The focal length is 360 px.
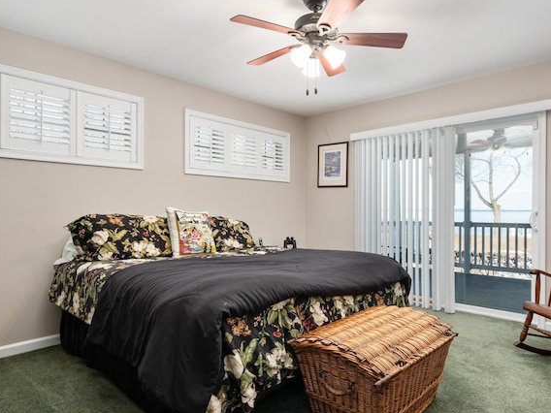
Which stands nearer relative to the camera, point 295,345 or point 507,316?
point 295,345

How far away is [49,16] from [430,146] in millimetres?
3641

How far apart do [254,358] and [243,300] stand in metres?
0.25

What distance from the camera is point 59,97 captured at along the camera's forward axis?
3.00 meters

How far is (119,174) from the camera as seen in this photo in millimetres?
3329

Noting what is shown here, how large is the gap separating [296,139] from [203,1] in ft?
9.27

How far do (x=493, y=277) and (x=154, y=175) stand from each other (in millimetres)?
4114

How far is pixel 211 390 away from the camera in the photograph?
1375 mm

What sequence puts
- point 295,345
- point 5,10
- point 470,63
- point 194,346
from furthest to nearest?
point 470,63 > point 5,10 > point 295,345 > point 194,346

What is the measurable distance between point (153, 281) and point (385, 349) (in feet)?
3.87

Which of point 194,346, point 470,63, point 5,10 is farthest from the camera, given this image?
point 470,63

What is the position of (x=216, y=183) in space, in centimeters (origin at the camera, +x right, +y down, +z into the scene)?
(-66, -26, 411)

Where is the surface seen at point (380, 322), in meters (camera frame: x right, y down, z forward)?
(0.57, 0.62, 1.90)

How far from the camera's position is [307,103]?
14.8 feet

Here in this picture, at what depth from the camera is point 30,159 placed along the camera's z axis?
2837mm

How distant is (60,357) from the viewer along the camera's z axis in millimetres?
2659

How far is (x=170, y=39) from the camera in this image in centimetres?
291

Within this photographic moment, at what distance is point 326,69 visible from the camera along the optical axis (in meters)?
2.67

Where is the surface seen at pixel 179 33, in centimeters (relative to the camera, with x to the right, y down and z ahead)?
(-73, -133, 281)

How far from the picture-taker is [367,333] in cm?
172

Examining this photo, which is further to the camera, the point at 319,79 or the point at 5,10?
the point at 319,79

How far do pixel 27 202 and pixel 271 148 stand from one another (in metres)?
2.74
